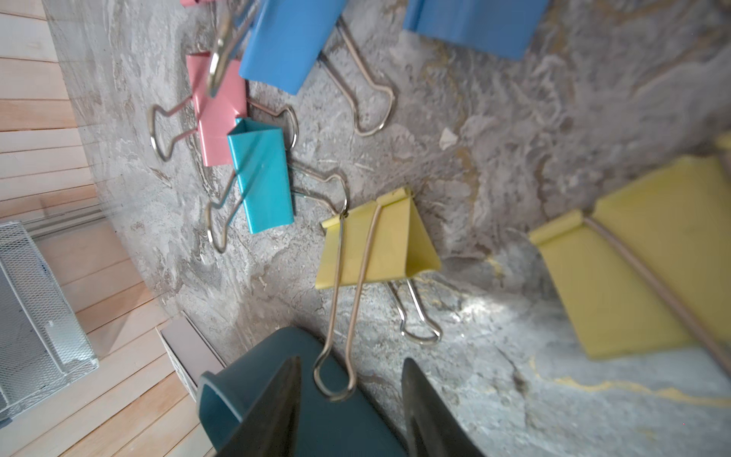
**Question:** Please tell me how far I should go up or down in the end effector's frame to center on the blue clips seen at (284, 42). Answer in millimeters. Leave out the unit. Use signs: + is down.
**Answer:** -102

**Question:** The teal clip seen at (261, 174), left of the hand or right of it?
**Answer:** left

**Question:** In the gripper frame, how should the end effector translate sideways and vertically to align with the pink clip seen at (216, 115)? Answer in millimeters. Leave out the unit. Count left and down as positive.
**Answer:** [72, -76]

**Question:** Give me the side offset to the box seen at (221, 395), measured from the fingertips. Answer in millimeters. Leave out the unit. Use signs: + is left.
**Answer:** 70

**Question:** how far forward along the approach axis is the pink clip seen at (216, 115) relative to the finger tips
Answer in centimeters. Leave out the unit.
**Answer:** 8.0

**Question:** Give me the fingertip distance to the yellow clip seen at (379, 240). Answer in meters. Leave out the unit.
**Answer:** 0.046

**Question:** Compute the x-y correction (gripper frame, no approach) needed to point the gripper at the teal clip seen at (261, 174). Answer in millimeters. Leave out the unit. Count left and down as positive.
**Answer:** [46, -52]

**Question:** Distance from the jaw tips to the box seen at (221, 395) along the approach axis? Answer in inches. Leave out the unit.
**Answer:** 0.8

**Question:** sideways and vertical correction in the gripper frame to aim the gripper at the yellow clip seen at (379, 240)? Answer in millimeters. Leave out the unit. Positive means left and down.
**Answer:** [-10, -39]

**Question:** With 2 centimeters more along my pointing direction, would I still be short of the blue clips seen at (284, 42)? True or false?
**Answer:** true

